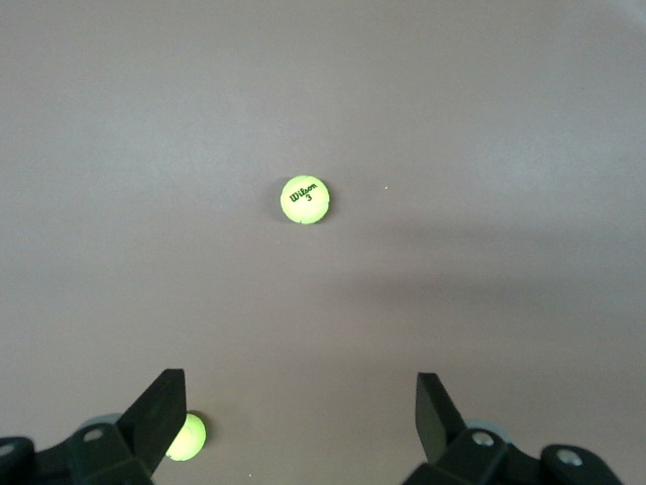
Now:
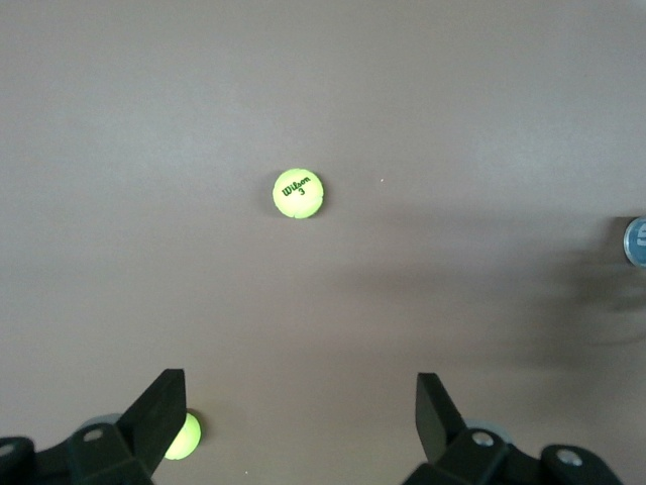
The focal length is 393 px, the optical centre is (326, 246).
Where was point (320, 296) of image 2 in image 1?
[325, 300]
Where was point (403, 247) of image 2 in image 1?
[406, 252]
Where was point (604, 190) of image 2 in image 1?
[602, 199]
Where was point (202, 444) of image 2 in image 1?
[207, 446]
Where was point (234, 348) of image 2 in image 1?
[240, 351]
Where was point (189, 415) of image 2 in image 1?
[192, 417]
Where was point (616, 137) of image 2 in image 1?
[613, 148]
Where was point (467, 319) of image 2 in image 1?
[469, 324]
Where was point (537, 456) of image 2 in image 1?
on the gripper
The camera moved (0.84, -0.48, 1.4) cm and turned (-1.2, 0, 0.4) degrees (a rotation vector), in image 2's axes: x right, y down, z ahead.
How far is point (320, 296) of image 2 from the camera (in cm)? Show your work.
In image 1: (325, 300)
Lens distortion: small
With the camera's turn undone = (325, 300) rotated by (1.2, 0, -0.4) degrees = (325, 292)
Disparity in x = 325 − 320 = 5 px, too small to triangulate
Depth by eye ≈ 60.2 cm
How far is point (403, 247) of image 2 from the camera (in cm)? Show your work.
In image 1: (406, 252)
Lens distortion: small
With the camera's turn undone = (406, 252) rotated by (1.2, 0, -0.4) degrees = (406, 243)
Disparity in y = 243 − 247 = -4 px, too small to triangulate
Depth by eye ≈ 59.1 cm
